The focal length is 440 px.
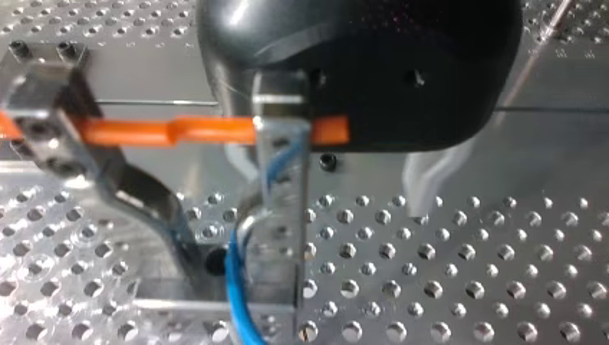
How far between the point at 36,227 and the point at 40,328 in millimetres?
53

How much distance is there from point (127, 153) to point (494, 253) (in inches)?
8.12

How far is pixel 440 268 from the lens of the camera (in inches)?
8.51

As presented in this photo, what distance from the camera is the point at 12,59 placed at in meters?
0.282

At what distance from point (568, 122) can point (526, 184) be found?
61mm

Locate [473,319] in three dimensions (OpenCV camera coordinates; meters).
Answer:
(0.076, 0.062, 0.203)

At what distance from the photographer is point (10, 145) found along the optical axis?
0.243 meters

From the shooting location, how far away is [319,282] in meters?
0.210

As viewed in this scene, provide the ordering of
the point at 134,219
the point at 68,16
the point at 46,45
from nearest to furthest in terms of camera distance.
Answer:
the point at 134,219 < the point at 46,45 < the point at 68,16

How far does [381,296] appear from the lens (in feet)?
0.680

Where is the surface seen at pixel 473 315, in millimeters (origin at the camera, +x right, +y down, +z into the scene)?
(76, 60, 204)

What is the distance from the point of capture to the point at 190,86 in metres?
0.280

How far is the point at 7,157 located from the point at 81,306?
3.99 inches

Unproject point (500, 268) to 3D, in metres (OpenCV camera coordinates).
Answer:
(0.095, 0.041, 0.217)

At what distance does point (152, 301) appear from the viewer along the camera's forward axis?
3.17 inches

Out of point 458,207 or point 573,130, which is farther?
point 573,130

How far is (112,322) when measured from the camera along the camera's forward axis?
198mm

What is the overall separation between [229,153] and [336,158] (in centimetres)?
6.2

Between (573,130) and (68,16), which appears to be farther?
(68,16)

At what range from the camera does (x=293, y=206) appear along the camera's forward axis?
60mm

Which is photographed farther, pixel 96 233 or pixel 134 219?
pixel 96 233

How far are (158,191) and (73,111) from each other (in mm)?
20

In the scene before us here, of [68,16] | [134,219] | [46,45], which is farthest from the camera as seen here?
[68,16]
